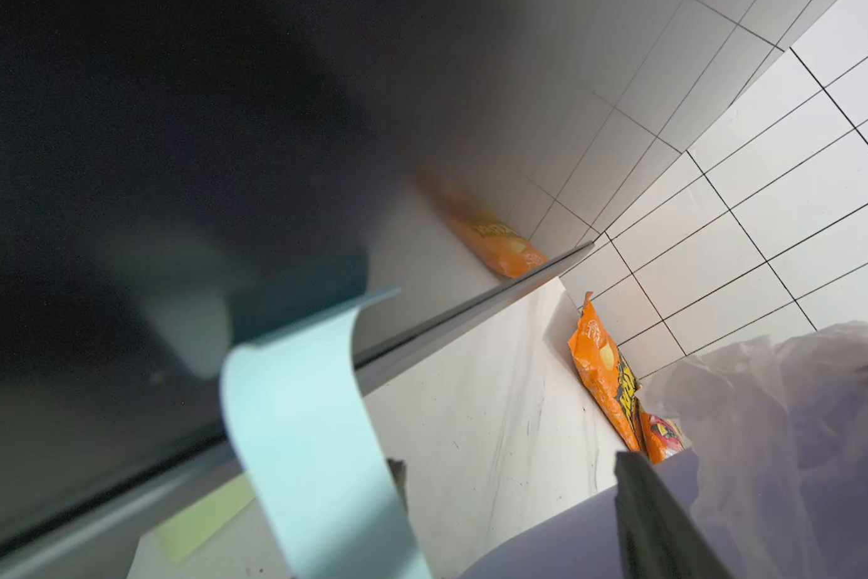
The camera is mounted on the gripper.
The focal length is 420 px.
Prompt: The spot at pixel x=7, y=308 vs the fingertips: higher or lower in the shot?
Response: higher

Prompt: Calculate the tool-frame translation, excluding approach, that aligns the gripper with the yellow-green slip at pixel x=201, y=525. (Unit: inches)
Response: 5.5 left and 5.0 down

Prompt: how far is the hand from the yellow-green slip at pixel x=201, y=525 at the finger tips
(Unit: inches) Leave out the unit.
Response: 7.8

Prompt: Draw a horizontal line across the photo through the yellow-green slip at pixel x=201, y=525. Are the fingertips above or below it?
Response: above

